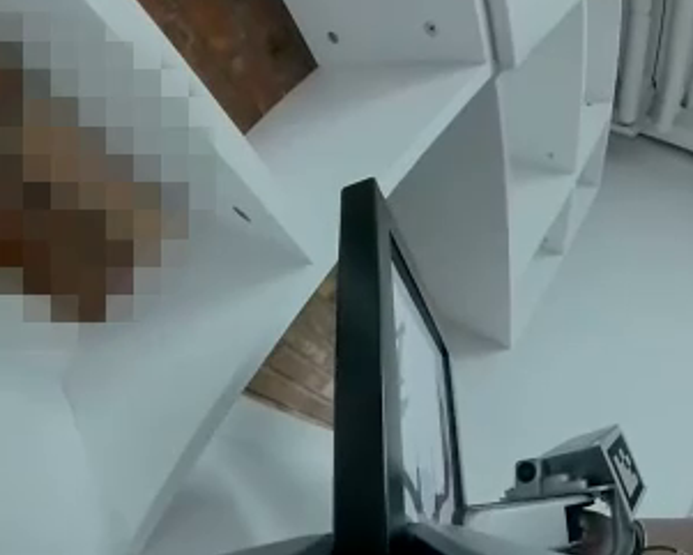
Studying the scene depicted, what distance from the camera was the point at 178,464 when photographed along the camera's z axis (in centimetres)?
19.1

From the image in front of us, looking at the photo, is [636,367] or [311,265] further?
[636,367]

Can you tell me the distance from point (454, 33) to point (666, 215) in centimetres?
150.0

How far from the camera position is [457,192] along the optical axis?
1.633ft

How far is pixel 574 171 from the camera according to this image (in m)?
0.672

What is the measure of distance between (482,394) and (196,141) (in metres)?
0.823

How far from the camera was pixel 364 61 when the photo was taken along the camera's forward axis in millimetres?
376

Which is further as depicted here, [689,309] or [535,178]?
[689,309]

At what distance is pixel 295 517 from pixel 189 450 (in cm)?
29.5

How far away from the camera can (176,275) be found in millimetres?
296

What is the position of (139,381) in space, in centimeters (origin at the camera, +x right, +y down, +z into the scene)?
(-16.6, 7.5, 24.8)

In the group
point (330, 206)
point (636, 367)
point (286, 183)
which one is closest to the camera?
point (330, 206)

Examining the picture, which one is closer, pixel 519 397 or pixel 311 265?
pixel 311 265

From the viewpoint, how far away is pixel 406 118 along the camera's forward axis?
283 millimetres

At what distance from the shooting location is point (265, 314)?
0.221 metres

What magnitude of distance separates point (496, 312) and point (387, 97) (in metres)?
0.549

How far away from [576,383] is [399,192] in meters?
0.630

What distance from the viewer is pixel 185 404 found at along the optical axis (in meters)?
0.212

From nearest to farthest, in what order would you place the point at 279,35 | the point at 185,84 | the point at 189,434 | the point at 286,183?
1. the point at 185,84
2. the point at 189,434
3. the point at 286,183
4. the point at 279,35

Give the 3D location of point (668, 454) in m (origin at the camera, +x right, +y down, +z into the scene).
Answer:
(0.955, 0.478, 0.689)

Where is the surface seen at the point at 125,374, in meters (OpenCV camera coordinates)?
(-0.187, 0.073, 0.261)

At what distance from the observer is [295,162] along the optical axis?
312 millimetres

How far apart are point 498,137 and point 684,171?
1.660 meters
